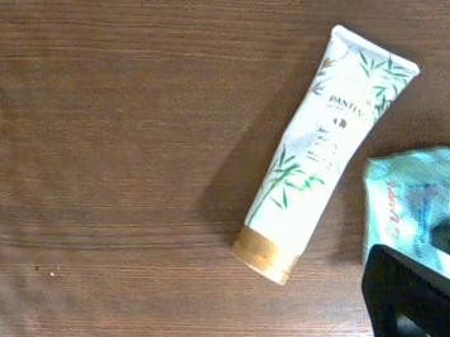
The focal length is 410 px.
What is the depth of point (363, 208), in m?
0.354
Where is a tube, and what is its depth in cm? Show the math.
Location: (363, 75)
Edge pixels: (261, 274), (377, 47)
Size in pixels = √((377 - 261)² + (274 - 47)²) = 255 px
Actual size ≈ 21.1 cm
Distance from the camera = focal length · actual size / size in pixels = 410 · 21.1 / 255 = 33.9 cm
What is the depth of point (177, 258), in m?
0.351
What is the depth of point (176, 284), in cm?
35.1
